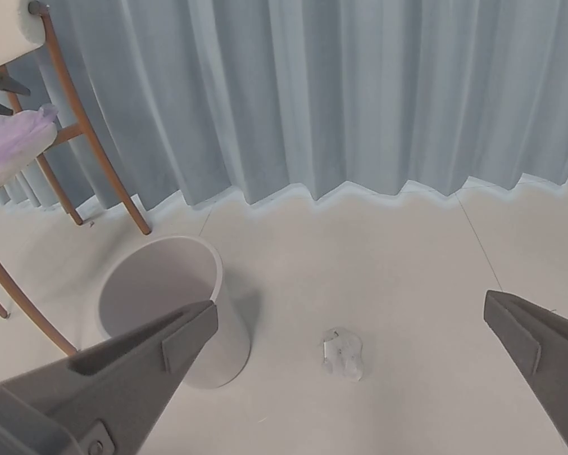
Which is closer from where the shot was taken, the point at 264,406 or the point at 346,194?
the point at 264,406

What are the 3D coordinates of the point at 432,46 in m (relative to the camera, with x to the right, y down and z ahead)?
(0.324, -0.401, 0.509)

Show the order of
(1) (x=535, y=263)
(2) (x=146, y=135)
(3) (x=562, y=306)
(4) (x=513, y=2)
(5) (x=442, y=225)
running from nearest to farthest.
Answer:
(4) (x=513, y=2) → (3) (x=562, y=306) → (1) (x=535, y=263) → (5) (x=442, y=225) → (2) (x=146, y=135)

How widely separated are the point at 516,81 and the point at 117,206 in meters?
1.346

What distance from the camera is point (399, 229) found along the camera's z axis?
74.3 centimetres

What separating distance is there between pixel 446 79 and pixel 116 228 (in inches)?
43.34

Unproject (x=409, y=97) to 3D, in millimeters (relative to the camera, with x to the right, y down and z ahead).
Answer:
(290, -301, 591)

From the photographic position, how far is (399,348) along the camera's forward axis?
54.2 cm

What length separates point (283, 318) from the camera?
2.145 ft

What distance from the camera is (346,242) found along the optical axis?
0.757 metres

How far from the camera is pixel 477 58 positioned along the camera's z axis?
473 mm

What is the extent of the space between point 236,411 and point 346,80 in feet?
2.500

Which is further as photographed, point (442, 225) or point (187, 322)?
point (442, 225)

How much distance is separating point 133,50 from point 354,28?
1.780 feet

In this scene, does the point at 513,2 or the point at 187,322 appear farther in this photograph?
the point at 513,2

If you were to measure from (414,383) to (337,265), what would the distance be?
1.060ft

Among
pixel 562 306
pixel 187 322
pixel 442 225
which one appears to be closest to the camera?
pixel 187 322

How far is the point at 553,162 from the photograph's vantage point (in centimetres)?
61.3

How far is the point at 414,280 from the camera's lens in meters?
0.631

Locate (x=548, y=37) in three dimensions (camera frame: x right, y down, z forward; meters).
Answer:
(0.593, -0.414, 0.386)

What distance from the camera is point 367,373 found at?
20.81 inches

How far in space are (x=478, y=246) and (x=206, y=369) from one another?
0.666m

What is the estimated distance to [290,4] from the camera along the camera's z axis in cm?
50.7
